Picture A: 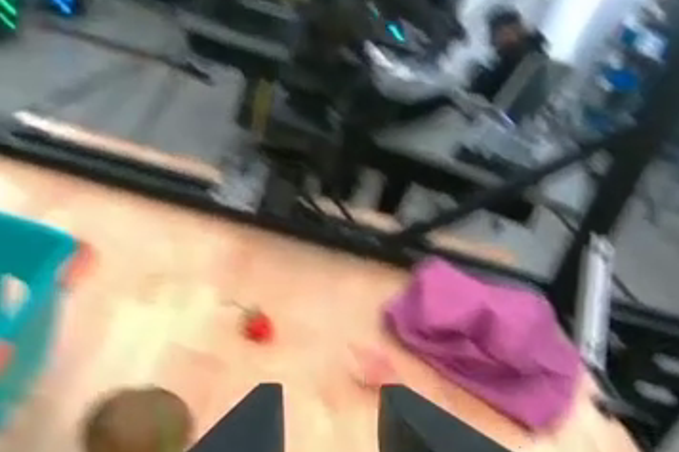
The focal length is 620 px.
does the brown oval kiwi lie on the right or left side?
Left.
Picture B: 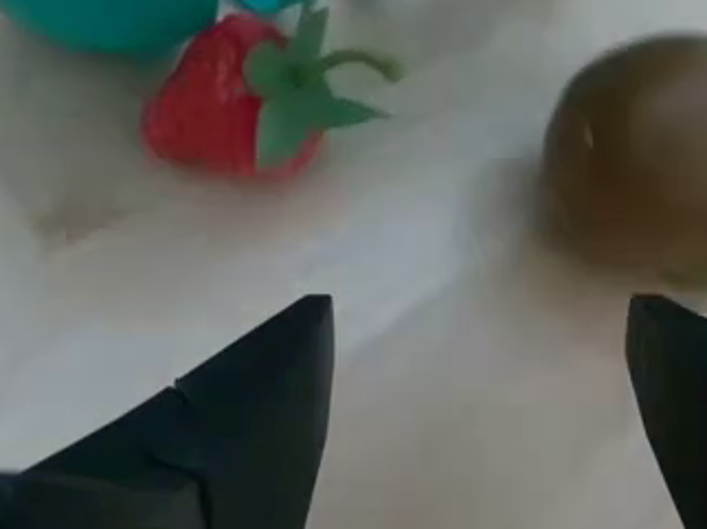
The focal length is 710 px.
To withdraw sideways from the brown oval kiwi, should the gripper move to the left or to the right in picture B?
Left.
